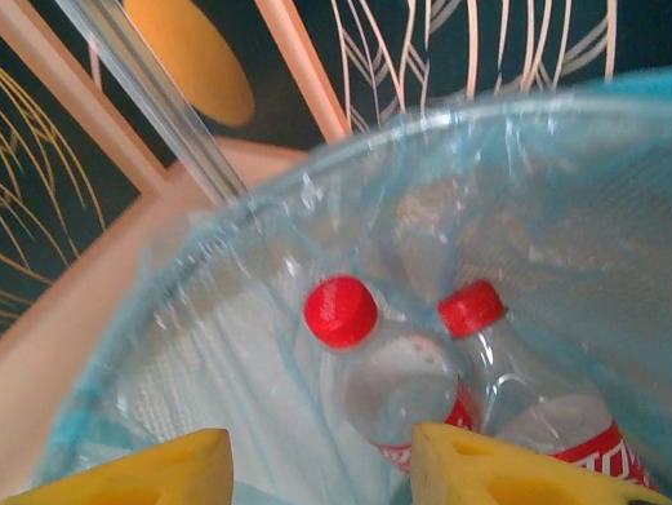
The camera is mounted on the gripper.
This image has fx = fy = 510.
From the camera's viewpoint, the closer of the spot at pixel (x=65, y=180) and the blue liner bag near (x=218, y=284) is the blue liner bag near (x=218, y=284).
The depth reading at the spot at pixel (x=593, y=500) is 6.4 cm.
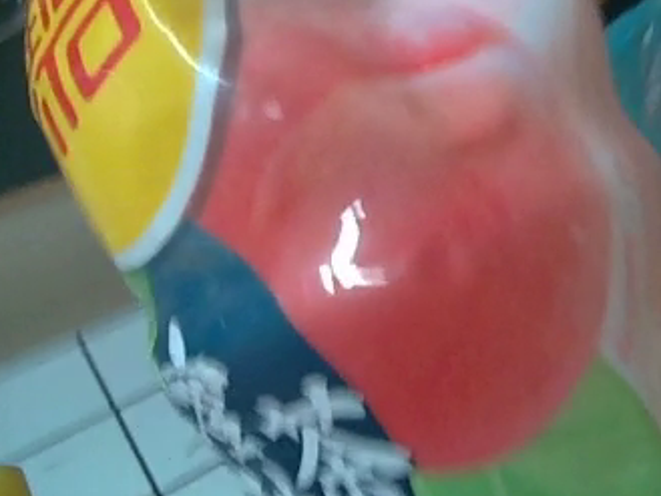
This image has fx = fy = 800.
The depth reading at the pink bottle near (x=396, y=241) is 6.6 cm.
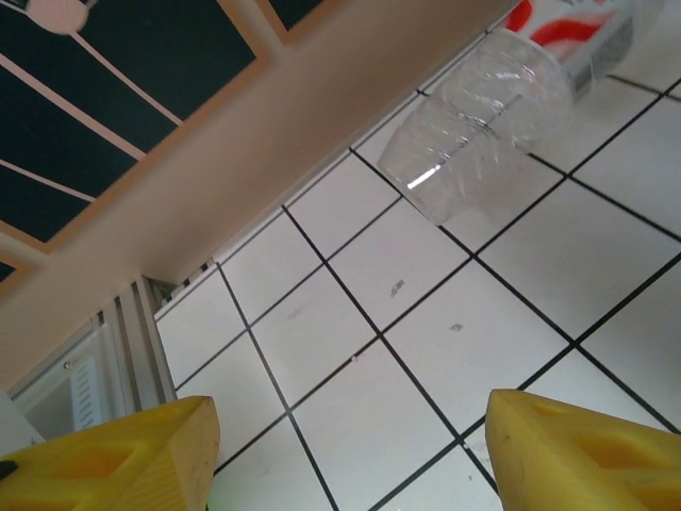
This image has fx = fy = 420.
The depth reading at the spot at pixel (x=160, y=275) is 54.8 cm.
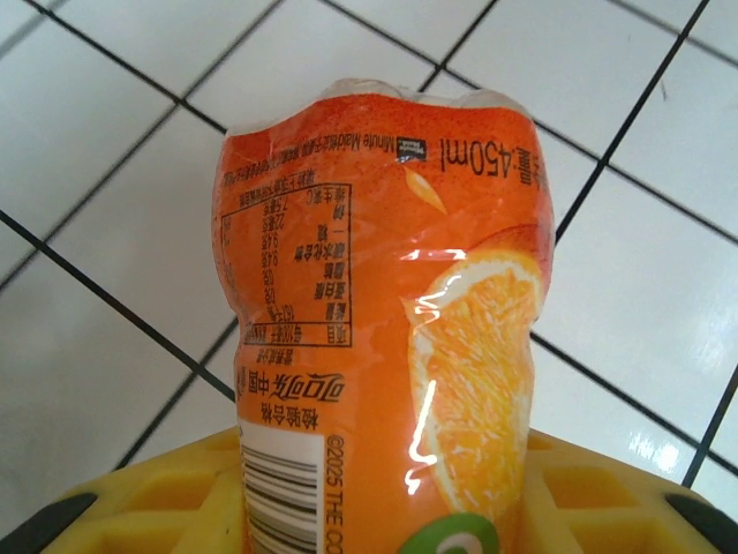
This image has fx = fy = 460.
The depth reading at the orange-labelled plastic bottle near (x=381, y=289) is 5.7 cm.
